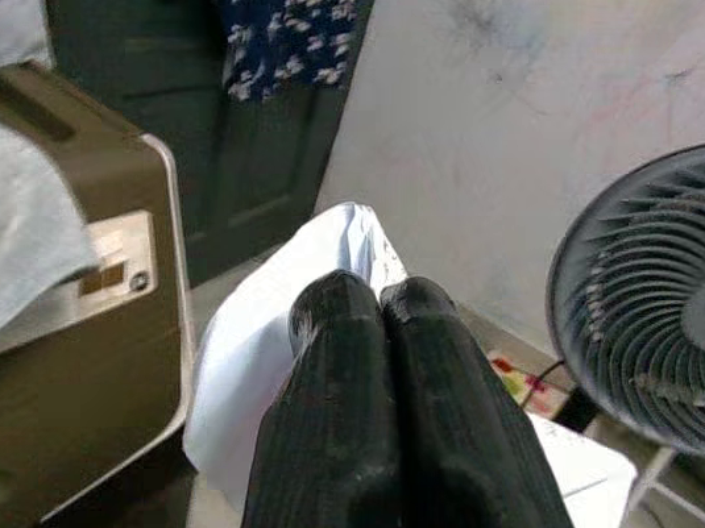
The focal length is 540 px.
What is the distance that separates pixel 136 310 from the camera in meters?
0.306

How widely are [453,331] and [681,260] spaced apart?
434 mm

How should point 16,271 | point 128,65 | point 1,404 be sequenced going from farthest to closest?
point 128,65 → point 1,404 → point 16,271

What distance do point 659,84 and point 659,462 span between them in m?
0.695

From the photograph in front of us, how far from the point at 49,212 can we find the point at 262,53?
2.309 ft

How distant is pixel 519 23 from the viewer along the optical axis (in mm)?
1146

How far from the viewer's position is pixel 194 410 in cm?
10.4

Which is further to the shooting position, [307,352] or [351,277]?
[351,277]

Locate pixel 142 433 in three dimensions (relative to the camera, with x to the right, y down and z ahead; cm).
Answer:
(-13.7, 11.1, 34.5)

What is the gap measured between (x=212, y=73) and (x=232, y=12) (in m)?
0.178

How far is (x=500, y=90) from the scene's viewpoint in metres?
1.209

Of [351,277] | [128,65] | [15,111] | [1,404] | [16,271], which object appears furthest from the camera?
[128,65]

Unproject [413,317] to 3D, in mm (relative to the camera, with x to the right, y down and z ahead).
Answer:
(9, 8, 81)

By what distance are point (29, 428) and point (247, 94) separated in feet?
2.308

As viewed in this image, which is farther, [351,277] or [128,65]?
[128,65]

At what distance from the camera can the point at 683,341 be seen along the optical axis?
445 millimetres

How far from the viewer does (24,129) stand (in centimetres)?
29.6

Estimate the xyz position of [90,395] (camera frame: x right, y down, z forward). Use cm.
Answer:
(-14.7, 7.4, 29.4)

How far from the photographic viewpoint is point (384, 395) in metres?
0.063

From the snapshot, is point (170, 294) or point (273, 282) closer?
point (273, 282)

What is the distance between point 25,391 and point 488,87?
116.2 centimetres

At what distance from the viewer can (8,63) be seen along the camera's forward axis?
1.109 feet

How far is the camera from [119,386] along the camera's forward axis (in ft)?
1.022
